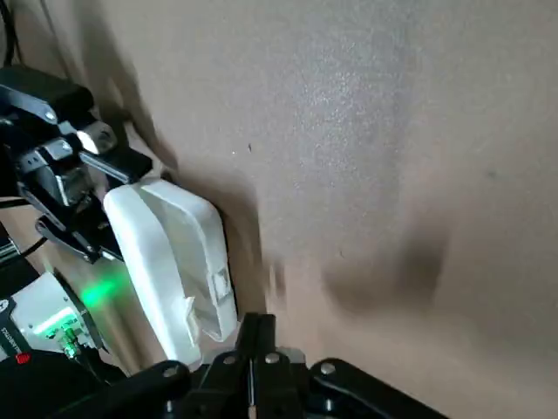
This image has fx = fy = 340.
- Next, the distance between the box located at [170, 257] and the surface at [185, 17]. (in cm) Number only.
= 11.2
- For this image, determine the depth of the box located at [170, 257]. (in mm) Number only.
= 175
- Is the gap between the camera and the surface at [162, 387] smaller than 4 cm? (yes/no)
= no
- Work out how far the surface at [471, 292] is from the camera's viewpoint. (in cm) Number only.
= 11.2
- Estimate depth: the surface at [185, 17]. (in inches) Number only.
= 5.6
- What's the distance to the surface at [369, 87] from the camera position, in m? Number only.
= 0.104
